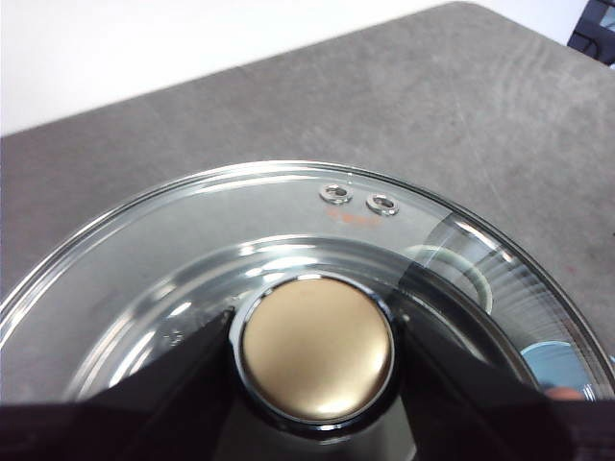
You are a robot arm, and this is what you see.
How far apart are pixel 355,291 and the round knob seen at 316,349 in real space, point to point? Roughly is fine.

2cm

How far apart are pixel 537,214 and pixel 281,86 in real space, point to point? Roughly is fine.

38cm

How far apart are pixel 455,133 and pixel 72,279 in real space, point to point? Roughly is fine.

53cm

